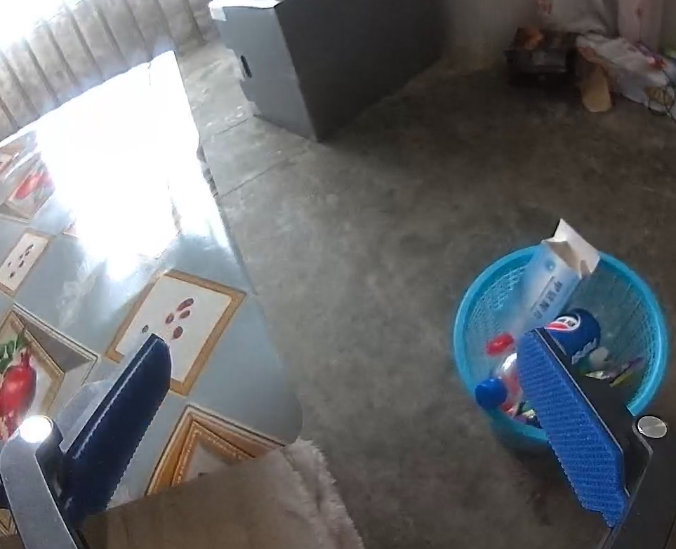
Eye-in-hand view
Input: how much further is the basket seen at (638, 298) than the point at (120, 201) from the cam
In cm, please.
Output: That's about 9.7cm.
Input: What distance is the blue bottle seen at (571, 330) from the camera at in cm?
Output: Its depth is about 40.1cm.
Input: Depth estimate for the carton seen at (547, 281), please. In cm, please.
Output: Somewhere near 43.7cm.
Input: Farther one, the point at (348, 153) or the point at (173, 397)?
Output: The point at (348, 153).
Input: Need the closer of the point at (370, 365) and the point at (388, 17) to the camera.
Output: Should be the point at (370, 365).
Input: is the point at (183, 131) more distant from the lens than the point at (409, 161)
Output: Nope.
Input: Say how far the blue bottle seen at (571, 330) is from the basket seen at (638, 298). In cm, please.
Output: Around 10.2cm.
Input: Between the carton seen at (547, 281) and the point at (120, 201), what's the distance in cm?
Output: That's roughly 43.2cm.
